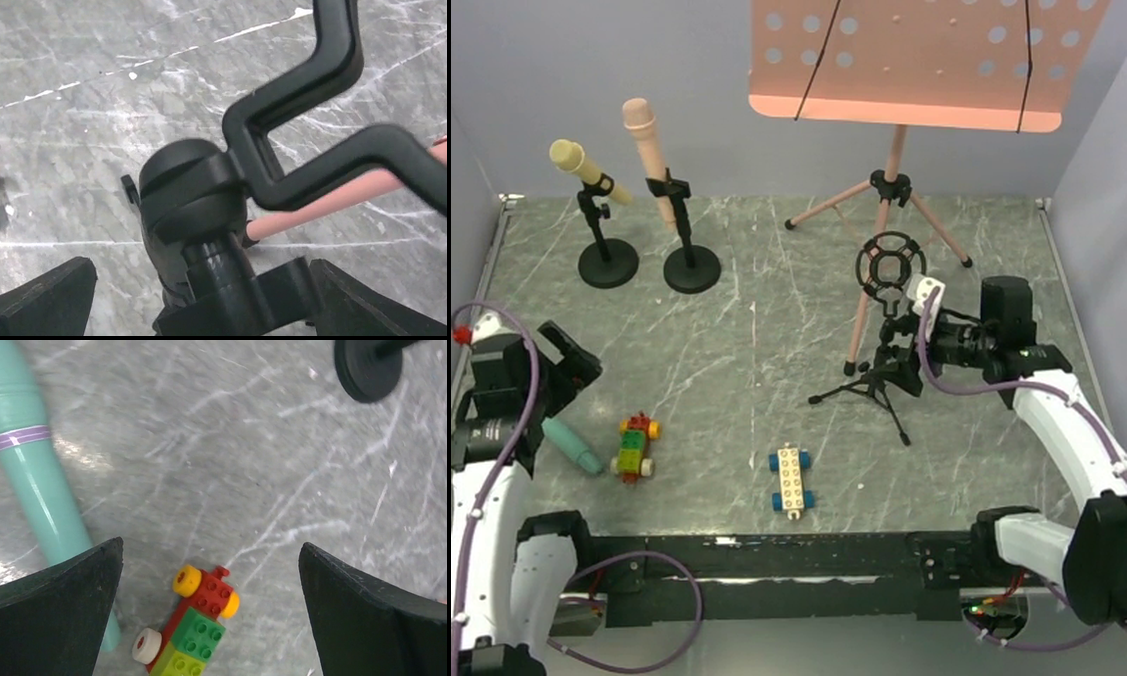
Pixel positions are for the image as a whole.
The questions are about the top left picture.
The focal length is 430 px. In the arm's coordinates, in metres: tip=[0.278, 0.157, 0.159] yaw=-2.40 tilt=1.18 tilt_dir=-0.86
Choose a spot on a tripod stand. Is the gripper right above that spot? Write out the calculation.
Tripod stand: pixel (188, 194)
Spot straight below the gripper: (197, 269)
Offset right in the picture ≈ -0.004 m
Offset up in the picture ≈ -0.003 m
Picture right, in the arm's axes = (cos(yaw), sin(yaw)) = (cos(-2.40), sin(-2.40)) = (-0.737, -0.675)
Picture up, in the arm's axes = (-sin(yaw), cos(yaw)) = (0.675, -0.737)
Move = offset right × picture right + offset up × picture up = -0.004 × (-0.737, -0.675) + (-0.003) × (0.675, -0.737) = (0.001, 0.005) m
New position = tip + move = (0.278, 0.157) + (0.001, 0.005) = (0.279, 0.162) m
Length of the move = √(0.001² + 0.005²) = 0.005 m
Lined up (within 0.02 m)? 0.005 < 0.02, so yes
